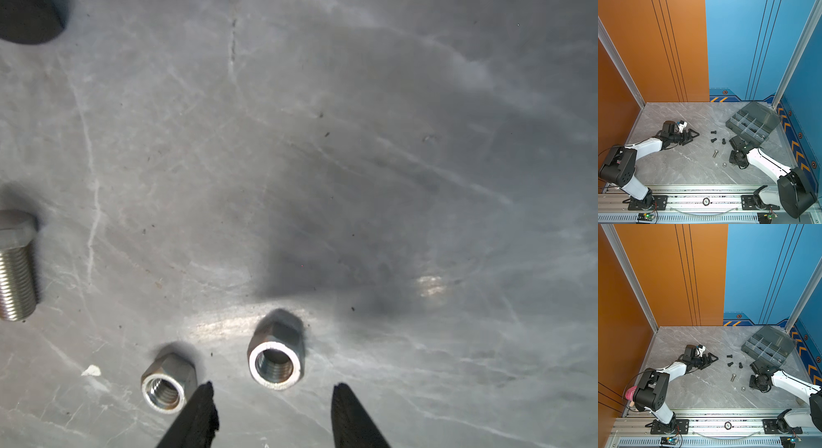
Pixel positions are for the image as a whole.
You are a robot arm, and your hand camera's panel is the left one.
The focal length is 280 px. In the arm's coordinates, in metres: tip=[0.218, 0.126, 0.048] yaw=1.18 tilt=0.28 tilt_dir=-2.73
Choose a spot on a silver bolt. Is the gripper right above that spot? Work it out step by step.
Silver bolt: pixel (7, 265)
Where the gripper would land: (282, 349)
Gap right in the image ≈ -0.128 m
Gap up in the image ≈ 0.029 m
Image right, in the arm's axes = (cos(yaw), sin(yaw)) = (cos(1.18), sin(1.18)) = (0.381, 0.925)
Image up, in the arm's axes = (-sin(yaw), cos(yaw)) = (-0.925, 0.381)
Move = gap right × image right + gap up × image up = -0.128 × (0.381, 0.925) + 0.029 × (-0.925, 0.381) = (-0.076, -0.107) m
Target = tip + move = (0.218, 0.126) + (-0.076, -0.107) = (0.142, 0.019) m
Distance to move = √((-0.076)² + (-0.107)²) = 0.131 m
Lined up (within 0.02 m)? 0.131 ≥ 0.02, so no
